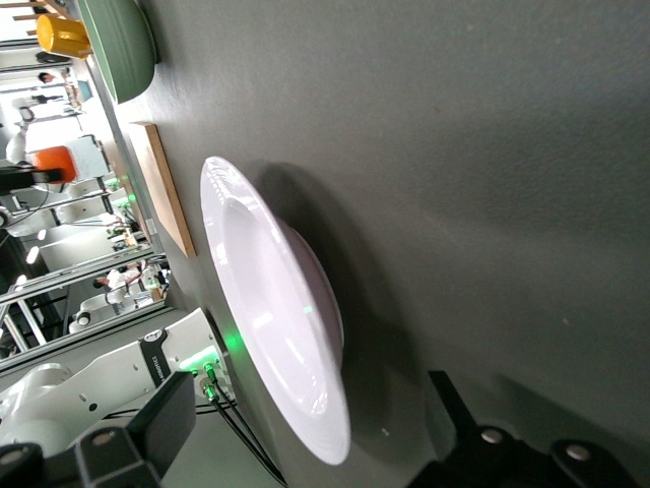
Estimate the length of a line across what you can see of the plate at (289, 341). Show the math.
Actual size ≈ 17.8 cm
Opposite edges: (222, 159), (346, 456)
Apparent size = sqrt((346 - 222)^2 + (456 - 159)^2) = 322 px
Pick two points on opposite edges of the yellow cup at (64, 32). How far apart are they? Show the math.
Actual size ≈ 6.7 cm
Opposite edges: (61, 54), (67, 20)
Apparent size = sqrt((67 - 61)^2 + (54 - 20)^2) = 35 px
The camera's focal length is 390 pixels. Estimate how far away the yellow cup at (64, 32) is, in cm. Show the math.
Distance from the camera = focal length * actual size / apparent size = 390 * 6.7 / 35 = 74.7 cm
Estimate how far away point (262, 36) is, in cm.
21.1
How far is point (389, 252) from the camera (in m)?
0.18
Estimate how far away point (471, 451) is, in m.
0.10
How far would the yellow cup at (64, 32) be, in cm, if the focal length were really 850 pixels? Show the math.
Distance from the camera = focal length * actual size / apparent size = 850 * 6.7 / 35 = 162.7 cm
